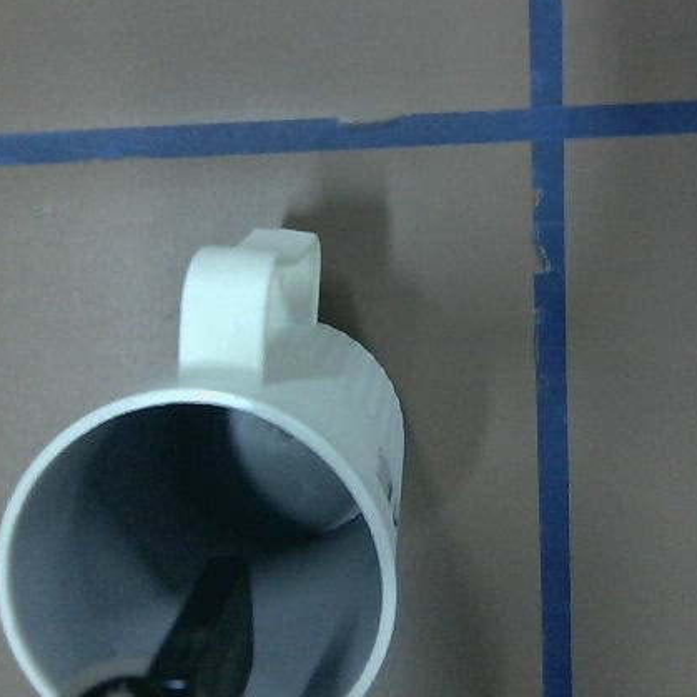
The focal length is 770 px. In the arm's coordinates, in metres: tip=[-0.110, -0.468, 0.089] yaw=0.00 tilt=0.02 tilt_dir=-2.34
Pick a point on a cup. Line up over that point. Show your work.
Cup: pixel (261, 456)
Where the gripper would land: (463, 441)
Offset right in the picture ≈ -0.066 m
Offset up in the picture ≈ -0.004 m
Picture right, in the arm's axes = (cos(yaw), sin(yaw)) = (cos(0.00), sin(0.00)) = (1.000, 0.000)
Picture up, in the arm's axes = (-sin(yaw), cos(yaw)) = (0.000, 1.000)
Move = offset right × picture right + offset up × picture up = -0.066 × (1.000, 0.000) + (-0.004) × (0.000, 1.000) = (-0.066, -0.004) m
Goal = tip + move = (-0.110, -0.468) + (-0.066, -0.004) = (-0.176, -0.472) m
Distance to move = √((-0.066)² + (-0.004)²) = 0.066 m
Already lined up (within 0.02 m)? 0.066 ≥ 0.02, so no
